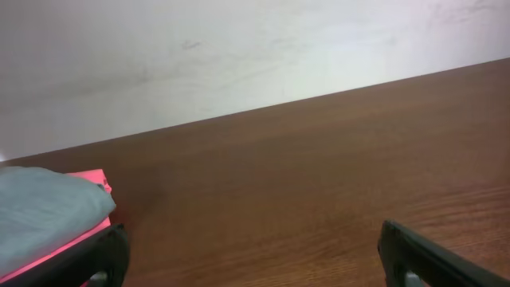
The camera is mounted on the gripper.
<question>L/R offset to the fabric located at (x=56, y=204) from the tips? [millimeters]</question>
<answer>With respect to the gripper tips, the lateral displacement of the fabric located at (x=56, y=204) is 216 millimeters to the left.</answer>
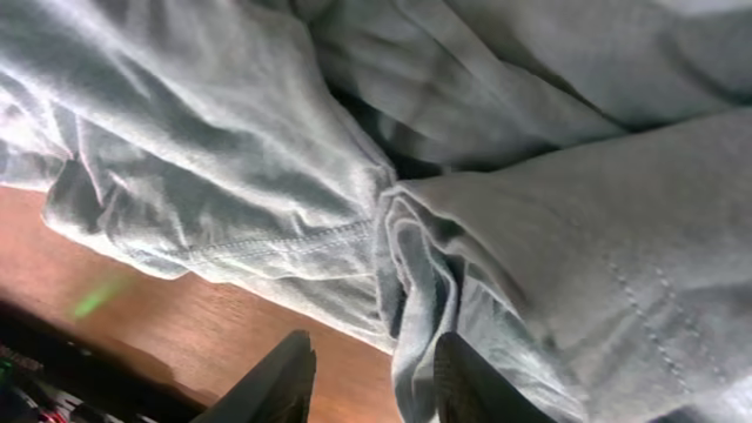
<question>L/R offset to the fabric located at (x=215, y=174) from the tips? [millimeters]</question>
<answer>With respect to the gripper tips, the lateral displacement of the fabric located at (x=215, y=174) is 55 millimeters to the left.</answer>
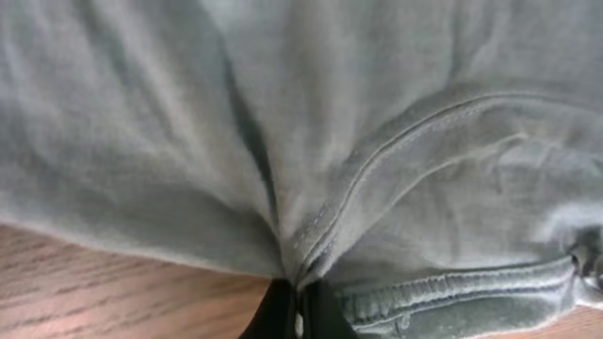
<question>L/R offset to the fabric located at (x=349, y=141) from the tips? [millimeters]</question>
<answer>With respect to the gripper tips, the lateral displacement of the fabric located at (x=349, y=141) is 15 millimeters to the right.</answer>
